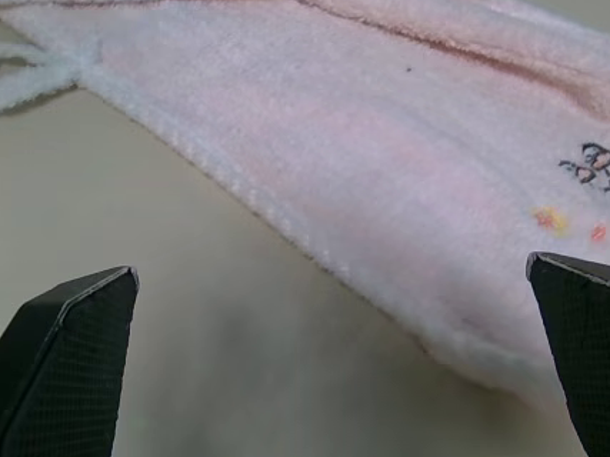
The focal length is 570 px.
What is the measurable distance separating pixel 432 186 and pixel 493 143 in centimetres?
3.6

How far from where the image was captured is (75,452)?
0.231 ft

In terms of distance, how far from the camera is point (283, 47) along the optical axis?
21.9 centimetres

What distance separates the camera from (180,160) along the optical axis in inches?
7.01

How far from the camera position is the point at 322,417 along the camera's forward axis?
13.3 cm

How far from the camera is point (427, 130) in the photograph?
20.3 centimetres

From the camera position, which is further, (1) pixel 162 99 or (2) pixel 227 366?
(1) pixel 162 99

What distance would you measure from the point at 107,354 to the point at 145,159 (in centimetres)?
10.1

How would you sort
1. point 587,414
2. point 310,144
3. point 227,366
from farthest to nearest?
1. point 310,144
2. point 227,366
3. point 587,414

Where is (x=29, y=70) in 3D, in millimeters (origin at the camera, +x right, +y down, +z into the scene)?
(-94, -54, 189)

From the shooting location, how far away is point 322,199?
0.175 meters

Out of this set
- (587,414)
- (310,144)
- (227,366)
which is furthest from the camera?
(310,144)

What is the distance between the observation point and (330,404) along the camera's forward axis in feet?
0.444

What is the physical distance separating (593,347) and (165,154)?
135 millimetres

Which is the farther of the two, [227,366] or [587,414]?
[227,366]

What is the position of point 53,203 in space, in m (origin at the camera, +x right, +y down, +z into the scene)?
(-0.072, -0.007, 0.159)

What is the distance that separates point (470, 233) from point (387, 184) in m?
0.030

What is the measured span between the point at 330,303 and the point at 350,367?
0.019 metres

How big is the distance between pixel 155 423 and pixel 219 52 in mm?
139

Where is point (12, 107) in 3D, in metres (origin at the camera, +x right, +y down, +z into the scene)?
(-0.095, -0.039, 0.179)

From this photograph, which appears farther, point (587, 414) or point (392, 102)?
point (392, 102)

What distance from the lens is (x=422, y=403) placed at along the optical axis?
5.51 inches

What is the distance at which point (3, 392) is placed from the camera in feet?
0.195
